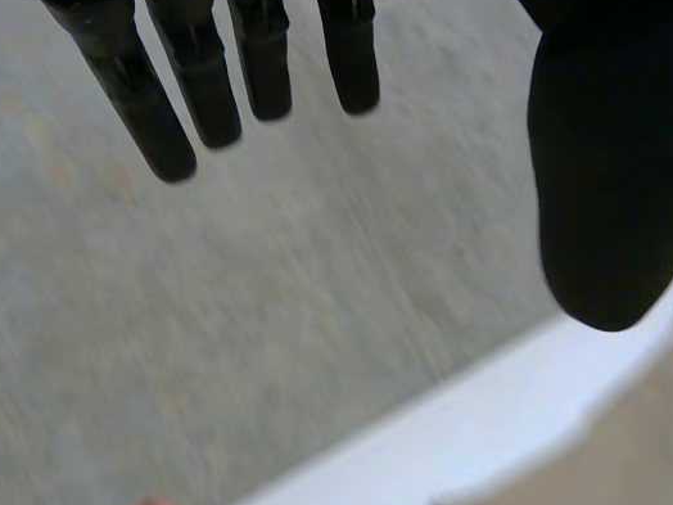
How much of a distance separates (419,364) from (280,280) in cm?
21.2

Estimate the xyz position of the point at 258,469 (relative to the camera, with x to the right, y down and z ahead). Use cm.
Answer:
(-9.4, 26.3, 61.1)

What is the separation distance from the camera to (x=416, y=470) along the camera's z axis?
49.0cm

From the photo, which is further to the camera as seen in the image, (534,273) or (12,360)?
(534,273)

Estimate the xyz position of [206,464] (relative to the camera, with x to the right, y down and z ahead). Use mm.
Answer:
(-154, 252, 599)

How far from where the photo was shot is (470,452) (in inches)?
18.70

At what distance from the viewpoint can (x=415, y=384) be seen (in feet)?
2.152

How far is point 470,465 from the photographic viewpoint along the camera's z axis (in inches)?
17.85

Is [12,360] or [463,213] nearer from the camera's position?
[12,360]

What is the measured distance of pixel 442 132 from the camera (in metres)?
0.678

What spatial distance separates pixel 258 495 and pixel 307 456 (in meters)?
0.072

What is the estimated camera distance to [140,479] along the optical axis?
58.4 centimetres

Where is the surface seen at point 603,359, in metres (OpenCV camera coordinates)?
(0.283, 0.114, 0.525)

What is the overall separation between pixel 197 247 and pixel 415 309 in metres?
0.286

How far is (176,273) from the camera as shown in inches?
23.63

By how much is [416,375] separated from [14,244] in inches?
19.70

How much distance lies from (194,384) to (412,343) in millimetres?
276

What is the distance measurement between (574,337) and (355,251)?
11.58 inches

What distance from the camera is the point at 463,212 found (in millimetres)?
679

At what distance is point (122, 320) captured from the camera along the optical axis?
23.07 inches
